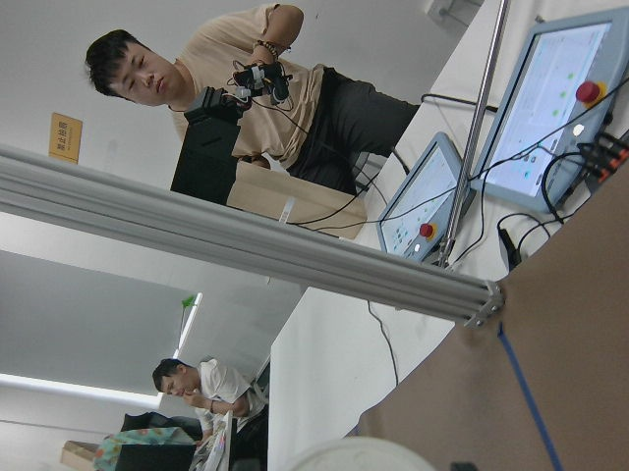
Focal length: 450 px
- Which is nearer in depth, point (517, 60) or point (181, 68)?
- point (517, 60)
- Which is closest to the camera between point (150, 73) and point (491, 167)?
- point (491, 167)
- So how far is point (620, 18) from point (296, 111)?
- approx. 102.9 centimeters
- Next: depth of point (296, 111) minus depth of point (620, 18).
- approx. 91.5 centimeters
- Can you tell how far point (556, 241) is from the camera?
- approx. 53.0 centimeters
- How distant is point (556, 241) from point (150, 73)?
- approx. 125.4 centimeters
